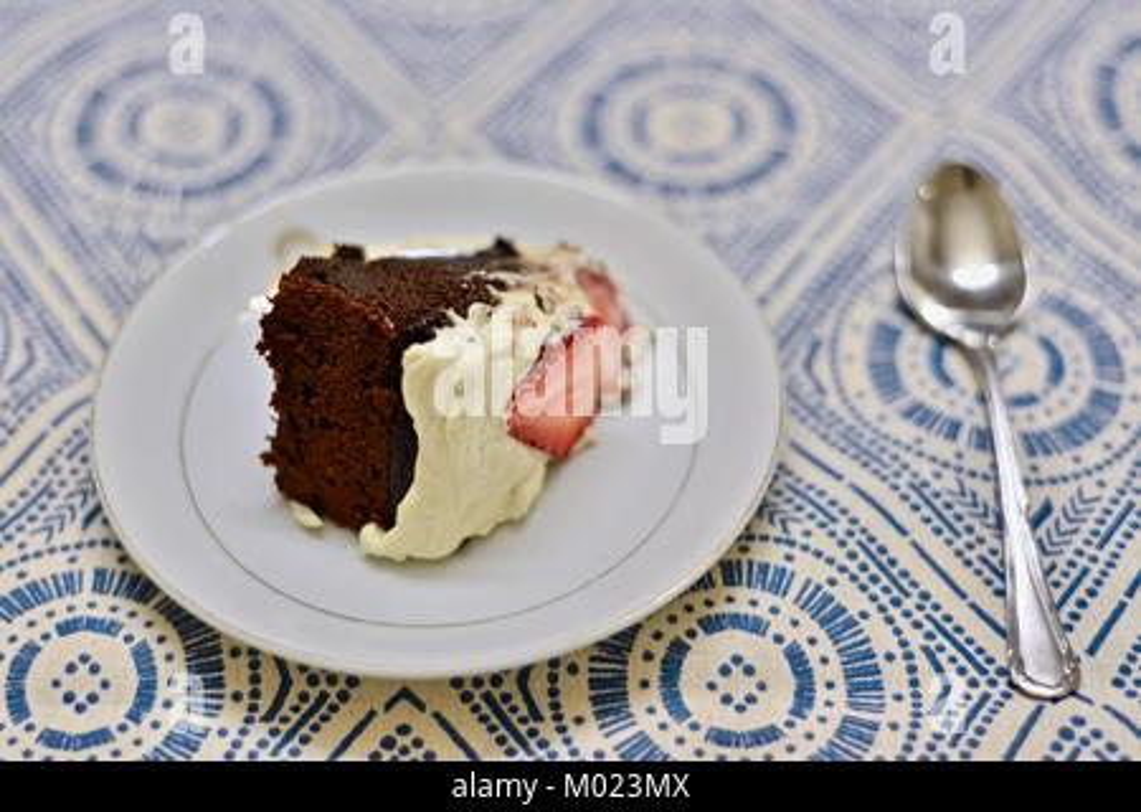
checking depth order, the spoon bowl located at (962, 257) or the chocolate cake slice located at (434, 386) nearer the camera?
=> the chocolate cake slice
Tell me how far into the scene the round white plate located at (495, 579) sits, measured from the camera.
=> 556 millimetres
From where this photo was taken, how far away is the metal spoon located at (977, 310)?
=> 628 millimetres
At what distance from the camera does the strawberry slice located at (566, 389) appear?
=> 582 millimetres
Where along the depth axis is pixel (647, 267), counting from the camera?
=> 628 millimetres
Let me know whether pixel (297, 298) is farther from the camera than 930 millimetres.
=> nope
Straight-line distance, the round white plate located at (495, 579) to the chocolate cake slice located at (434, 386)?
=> 52 millimetres
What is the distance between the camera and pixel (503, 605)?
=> 547 millimetres
